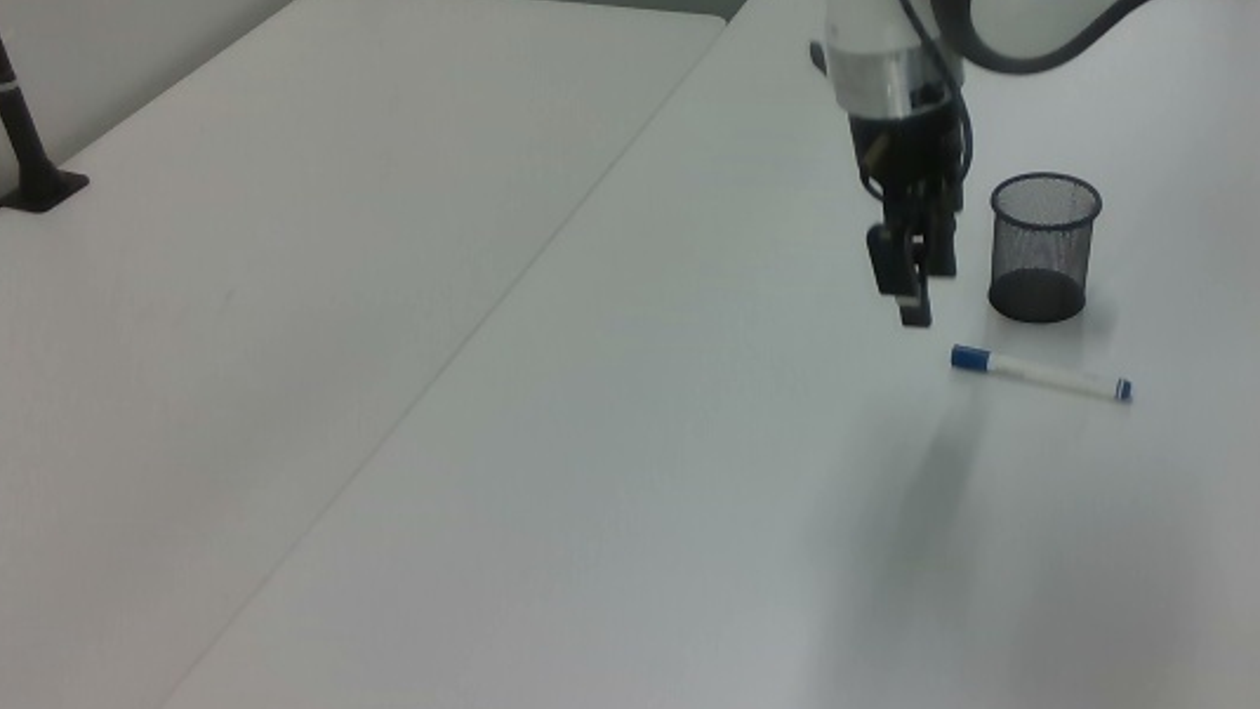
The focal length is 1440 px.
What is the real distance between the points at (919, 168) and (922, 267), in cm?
7.8
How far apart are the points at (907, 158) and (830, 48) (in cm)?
9.0
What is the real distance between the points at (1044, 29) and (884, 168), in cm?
19.6
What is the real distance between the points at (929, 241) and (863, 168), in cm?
7.0
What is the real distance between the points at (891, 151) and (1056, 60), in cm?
16.3
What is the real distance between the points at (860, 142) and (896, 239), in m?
0.07
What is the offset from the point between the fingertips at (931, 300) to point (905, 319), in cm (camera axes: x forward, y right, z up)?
-3.6, -2.4, -1.5
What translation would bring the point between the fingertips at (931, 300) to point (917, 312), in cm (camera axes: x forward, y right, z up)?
-4.4, -1.7, -1.0
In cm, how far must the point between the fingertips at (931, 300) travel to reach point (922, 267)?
6.9
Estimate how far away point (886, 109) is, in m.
0.93
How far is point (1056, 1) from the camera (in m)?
0.78
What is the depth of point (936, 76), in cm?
92.0
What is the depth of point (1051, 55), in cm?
80.7
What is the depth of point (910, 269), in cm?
98.0
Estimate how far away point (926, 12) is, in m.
0.90
